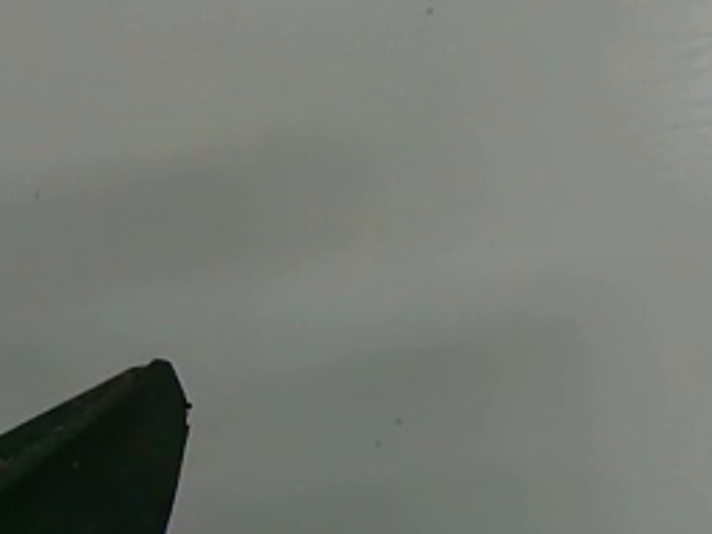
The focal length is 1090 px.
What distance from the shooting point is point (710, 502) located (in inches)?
10.23

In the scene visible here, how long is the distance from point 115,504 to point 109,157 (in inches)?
6.22

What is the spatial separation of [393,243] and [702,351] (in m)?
0.080

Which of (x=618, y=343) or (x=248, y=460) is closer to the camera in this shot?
(x=618, y=343)

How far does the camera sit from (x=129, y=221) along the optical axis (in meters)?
0.280

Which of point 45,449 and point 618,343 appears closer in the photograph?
point 45,449

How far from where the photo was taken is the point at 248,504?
0.282m

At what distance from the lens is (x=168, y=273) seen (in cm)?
28.0

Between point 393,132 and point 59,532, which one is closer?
point 59,532

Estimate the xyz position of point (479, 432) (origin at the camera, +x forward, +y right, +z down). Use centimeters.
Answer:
(26.9, 3.1, 4.1)

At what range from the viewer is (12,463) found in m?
0.114

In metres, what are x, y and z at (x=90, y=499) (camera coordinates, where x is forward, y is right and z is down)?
(0.127, -0.029, 0.026)

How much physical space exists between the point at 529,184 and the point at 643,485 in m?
0.079

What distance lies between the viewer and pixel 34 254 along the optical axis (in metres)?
0.286

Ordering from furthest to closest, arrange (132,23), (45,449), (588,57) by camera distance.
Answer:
1. (132,23)
2. (588,57)
3. (45,449)

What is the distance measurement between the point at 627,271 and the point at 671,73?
0.159 ft

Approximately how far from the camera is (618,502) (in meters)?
0.264

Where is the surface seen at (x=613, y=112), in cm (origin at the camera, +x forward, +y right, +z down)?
(25.4, 6.1, -3.7)

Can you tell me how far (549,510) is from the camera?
26.8cm

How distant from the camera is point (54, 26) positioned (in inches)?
10.95

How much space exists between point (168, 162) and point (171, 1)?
0.127ft

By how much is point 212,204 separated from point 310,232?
25 millimetres

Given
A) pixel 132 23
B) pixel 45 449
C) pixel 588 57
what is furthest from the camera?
pixel 132 23
